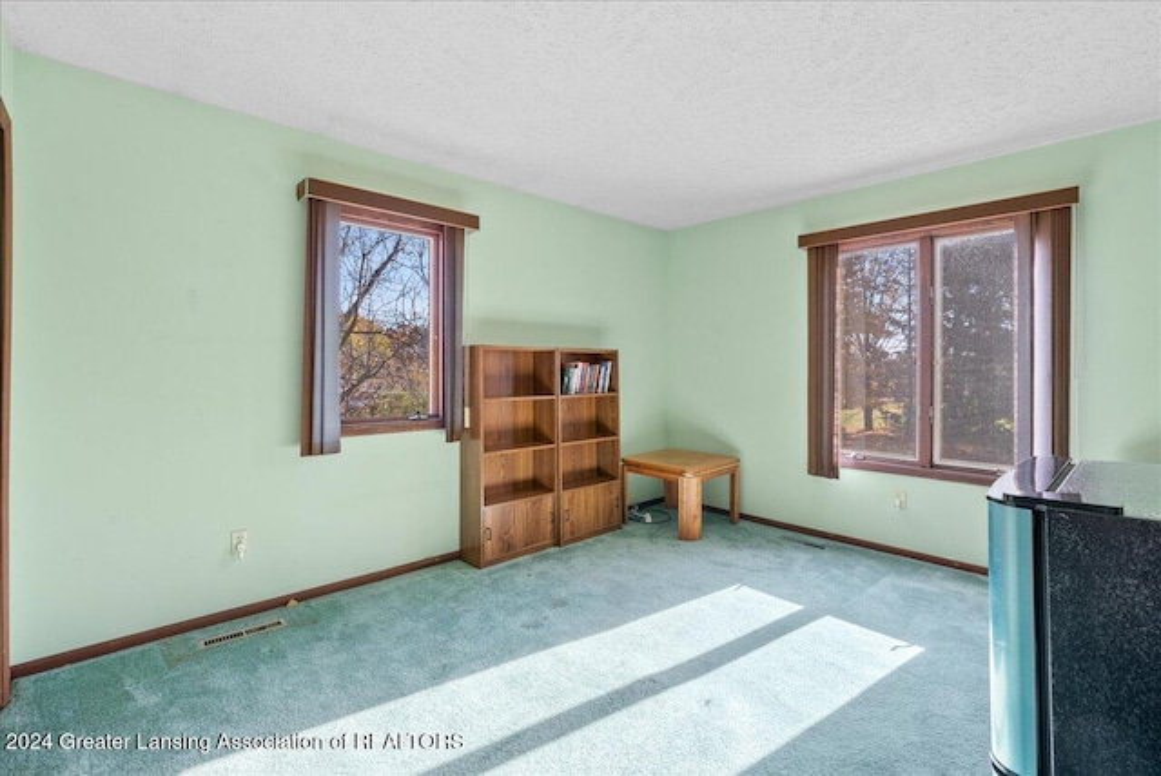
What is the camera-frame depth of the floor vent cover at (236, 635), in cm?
246.3
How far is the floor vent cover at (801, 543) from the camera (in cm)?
376.2
